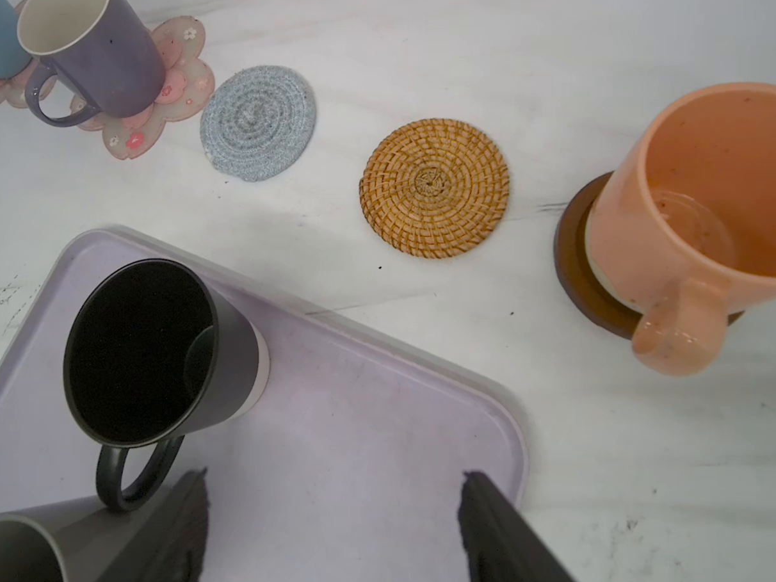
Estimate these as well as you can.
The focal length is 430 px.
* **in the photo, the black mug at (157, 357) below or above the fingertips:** Above.
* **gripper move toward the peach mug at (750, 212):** 9.0 inches right; 0.2 inches up; 6.3 inches forward.
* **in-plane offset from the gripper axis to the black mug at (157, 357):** 4.6 inches left; 3.7 inches down.
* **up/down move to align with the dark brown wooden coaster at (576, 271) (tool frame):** 1.6 inches down.
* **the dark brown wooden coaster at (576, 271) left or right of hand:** Right.
